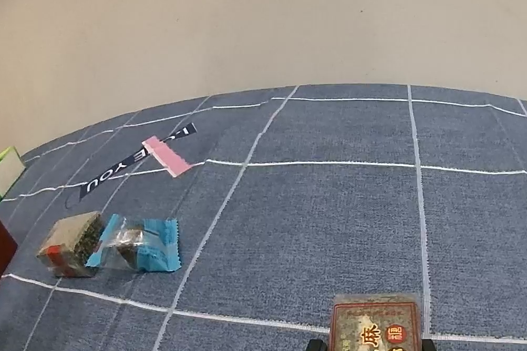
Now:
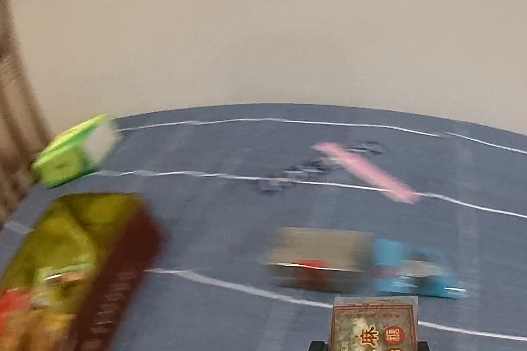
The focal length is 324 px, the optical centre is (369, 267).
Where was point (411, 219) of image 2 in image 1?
[179, 191]
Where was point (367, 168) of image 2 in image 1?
[170, 151]
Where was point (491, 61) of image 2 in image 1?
[319, 10]
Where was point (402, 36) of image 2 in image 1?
[227, 13]
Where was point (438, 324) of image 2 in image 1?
[151, 303]
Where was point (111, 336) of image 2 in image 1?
out of view
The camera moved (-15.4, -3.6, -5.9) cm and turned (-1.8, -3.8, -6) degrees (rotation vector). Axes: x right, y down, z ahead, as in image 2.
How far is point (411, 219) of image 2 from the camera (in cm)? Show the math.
In image 1: (179, 191)
Lens distortion: too large to triangulate
Estimated depth ≈ 27.0 cm
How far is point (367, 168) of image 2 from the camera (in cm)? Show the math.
In image 1: (170, 151)
Lens distortion: too large to triangulate
Estimated depth ≈ 31.4 cm
